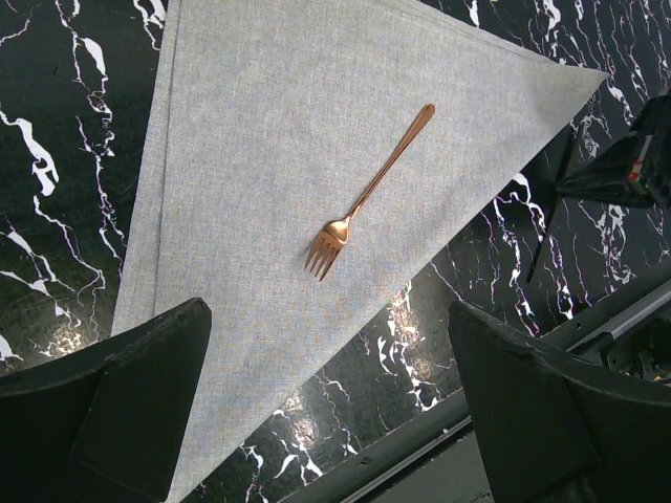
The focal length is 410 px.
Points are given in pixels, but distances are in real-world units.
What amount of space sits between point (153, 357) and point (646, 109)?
19.57 inches

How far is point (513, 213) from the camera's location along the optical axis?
1.444 ft

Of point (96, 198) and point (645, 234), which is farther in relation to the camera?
point (645, 234)

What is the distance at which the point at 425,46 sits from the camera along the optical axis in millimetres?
402

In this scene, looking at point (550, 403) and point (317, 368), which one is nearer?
point (550, 403)

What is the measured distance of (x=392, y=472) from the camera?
0.370 metres

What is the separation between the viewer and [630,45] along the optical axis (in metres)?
0.544

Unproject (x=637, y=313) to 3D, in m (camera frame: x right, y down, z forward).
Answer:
(0.384, 0.075, 0.516)

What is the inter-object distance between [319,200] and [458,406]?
0.799 ft

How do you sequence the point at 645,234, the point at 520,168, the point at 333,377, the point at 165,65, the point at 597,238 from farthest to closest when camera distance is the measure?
the point at 645,234, the point at 597,238, the point at 520,168, the point at 333,377, the point at 165,65

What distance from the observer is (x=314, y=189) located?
346mm

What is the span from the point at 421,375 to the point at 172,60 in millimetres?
339

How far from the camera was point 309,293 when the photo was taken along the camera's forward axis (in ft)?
1.109

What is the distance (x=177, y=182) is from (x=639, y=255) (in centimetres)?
56.2

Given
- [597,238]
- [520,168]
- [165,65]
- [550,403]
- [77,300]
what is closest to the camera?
[550,403]

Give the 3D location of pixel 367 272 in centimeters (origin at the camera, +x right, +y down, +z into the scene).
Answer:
(2.7, 1.5, 36.0)

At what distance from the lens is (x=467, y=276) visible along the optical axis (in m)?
0.409

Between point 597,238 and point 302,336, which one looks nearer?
point 302,336

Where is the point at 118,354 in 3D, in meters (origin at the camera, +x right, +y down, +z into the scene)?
(-0.048, 0.022, 0.090)

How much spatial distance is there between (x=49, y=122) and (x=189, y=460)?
0.253 metres

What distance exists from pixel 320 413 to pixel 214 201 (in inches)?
7.57

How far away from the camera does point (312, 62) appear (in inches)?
13.86

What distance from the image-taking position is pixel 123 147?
0.952ft
